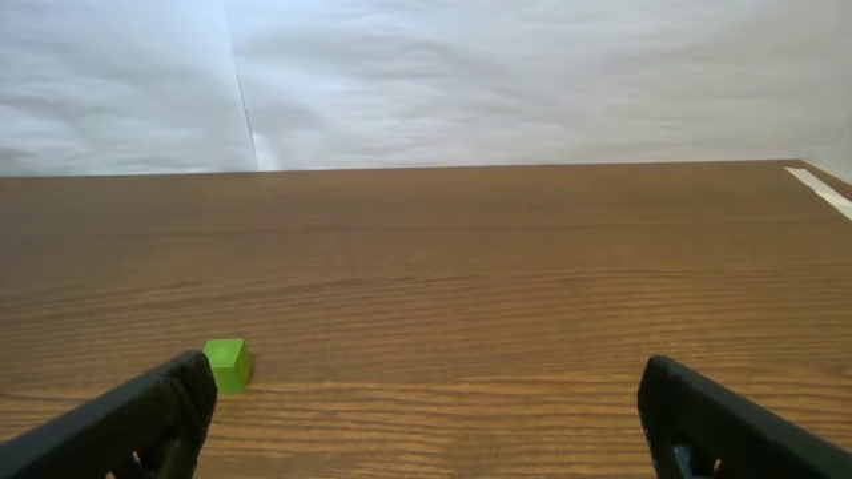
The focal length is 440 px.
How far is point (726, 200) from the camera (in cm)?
53.8
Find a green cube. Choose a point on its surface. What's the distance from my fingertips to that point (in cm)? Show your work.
Where the fingertips would meet: at (425, 377), depth ≈ 9.9 cm
Green cube: at (226, 351), depth ≈ 30.4 cm
Ahead = object depth - fingertip depth = 30.4 - 9.9 = 20.5 cm
Right of the fingertips ≈ -13.8 cm
Down from the fingertips ≈ 4.5 cm
Straight-line distance = sqrt(ahead^2 + right^2 + down^2) = sqrt(20.5^2 + (-13.8)^2 + 4.5^2) = 25.1 cm
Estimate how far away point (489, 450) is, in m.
0.264
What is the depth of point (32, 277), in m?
0.428
